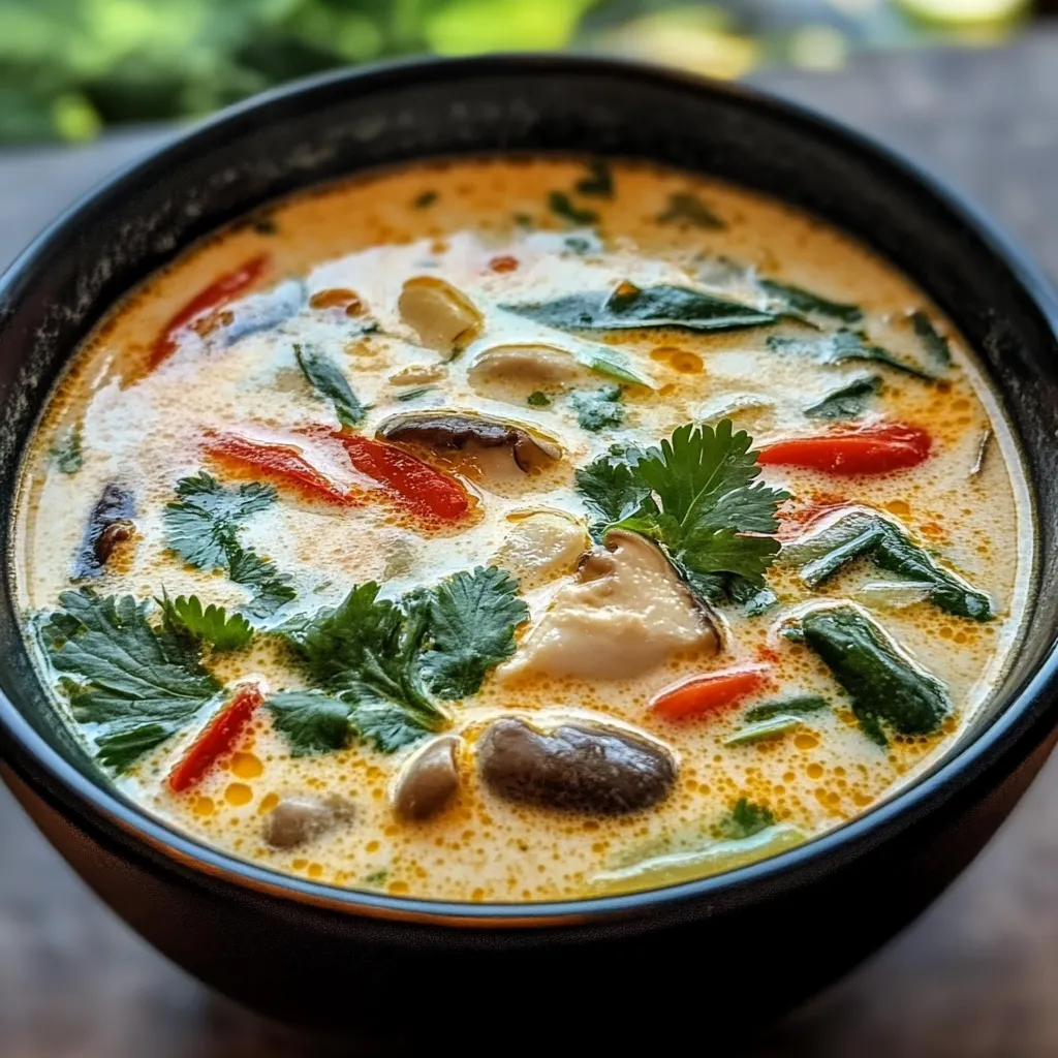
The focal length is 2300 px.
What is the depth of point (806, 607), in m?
0.311
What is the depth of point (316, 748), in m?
0.294
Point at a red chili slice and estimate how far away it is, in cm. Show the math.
Location: (208, 304)
Edge pixels: (149, 360), (267, 254)
Apparent size = √((267 - 149)² + (360 - 254)²) = 159 px
True size ≈ 2.5 cm
Distance = focal length × true size / apparent size = 2300 × 2.5 / 159 = 36.2 cm
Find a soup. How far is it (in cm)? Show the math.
Location: (521, 536)
Edge pixels: (17, 552), (1024, 515)
Apparent size = √((1024 - 17)² + (552 - 515)²) = 1008 px
True size ≈ 14.0 cm
Distance = focal length × true size / apparent size = 2300 × 14.0 / 1008 = 31.9 cm
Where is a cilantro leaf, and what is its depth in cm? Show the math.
Location: (123, 675)
Edge pixels: (59, 597), (172, 735)
Apparent size = √((172 - 59)² + (735 - 597)²) = 178 px
True size ≈ 2.3 cm
Distance = focal length × true size / apparent size = 2300 × 2.3 / 178 = 29.7 cm
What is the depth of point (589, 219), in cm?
38.5
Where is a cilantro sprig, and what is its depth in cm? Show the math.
Location: (397, 659)
Edge pixels: (276, 720), (518, 598)
Apparent size = √((518 - 276)² + (720 - 598)²) = 271 px
True size ≈ 3.5 cm
Distance = focal length × true size / apparent size = 2300 × 3.5 / 271 = 29.7 cm
